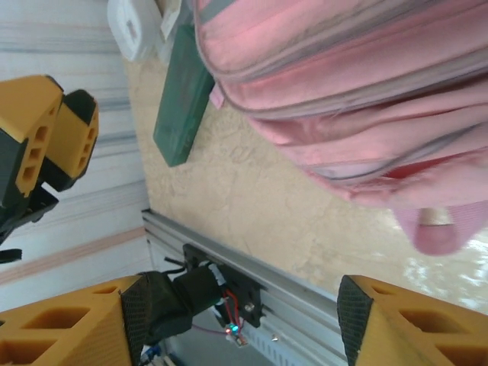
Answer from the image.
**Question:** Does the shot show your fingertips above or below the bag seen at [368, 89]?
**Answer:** The fingertips appear below the bag seen at [368, 89] in the shot.

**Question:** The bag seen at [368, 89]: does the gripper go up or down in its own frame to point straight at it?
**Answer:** The gripper should go up.

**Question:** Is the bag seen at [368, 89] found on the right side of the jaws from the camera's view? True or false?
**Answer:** true

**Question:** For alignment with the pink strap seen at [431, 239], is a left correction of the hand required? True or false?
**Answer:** false

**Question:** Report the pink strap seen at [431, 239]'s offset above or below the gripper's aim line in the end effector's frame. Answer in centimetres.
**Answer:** Shift 6 centimetres down.

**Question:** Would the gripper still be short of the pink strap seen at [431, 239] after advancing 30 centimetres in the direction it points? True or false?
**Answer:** false

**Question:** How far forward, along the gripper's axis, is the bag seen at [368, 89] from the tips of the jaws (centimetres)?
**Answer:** The bag seen at [368, 89] is 9 centimetres ahead.

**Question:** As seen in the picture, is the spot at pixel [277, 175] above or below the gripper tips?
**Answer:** The spot at pixel [277, 175] appears above the gripper tips in the picture.

